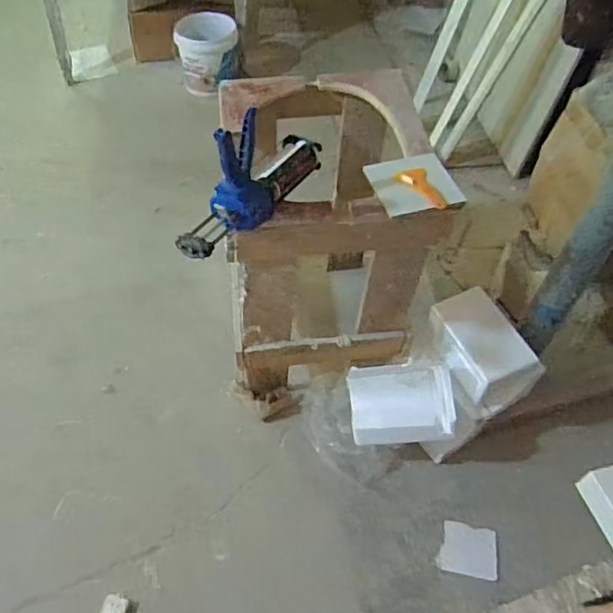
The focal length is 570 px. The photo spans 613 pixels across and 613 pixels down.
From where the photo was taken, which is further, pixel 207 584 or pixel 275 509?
pixel 275 509

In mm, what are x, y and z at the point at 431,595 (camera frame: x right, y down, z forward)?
(275, 642, 1274)

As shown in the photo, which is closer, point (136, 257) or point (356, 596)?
point (356, 596)

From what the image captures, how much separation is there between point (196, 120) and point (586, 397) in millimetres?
1650

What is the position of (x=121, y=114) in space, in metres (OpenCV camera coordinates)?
(-0.759, -0.787, 2.285)

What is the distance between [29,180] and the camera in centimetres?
207.4

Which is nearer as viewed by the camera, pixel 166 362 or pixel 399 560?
pixel 399 560

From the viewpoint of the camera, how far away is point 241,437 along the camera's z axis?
4.836 ft

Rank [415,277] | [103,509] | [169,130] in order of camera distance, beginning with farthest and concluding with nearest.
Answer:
1. [169,130]
2. [103,509]
3. [415,277]

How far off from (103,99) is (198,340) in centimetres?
127.6

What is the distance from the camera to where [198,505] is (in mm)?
1375

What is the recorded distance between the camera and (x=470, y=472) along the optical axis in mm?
1441

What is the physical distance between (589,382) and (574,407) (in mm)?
78

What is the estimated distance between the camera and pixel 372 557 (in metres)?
1.329

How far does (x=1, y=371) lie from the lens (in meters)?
1.597

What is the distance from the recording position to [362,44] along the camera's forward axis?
8.418 feet

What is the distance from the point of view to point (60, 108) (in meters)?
2.318

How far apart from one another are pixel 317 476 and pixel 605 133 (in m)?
1.185

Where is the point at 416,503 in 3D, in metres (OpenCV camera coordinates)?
(0.262, 0.475, 1.381)

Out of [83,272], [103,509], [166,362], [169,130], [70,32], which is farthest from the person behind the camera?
[70,32]

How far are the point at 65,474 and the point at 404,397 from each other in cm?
87.4

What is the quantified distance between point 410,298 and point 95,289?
1.052m

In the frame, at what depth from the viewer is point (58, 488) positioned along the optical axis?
1.377 metres
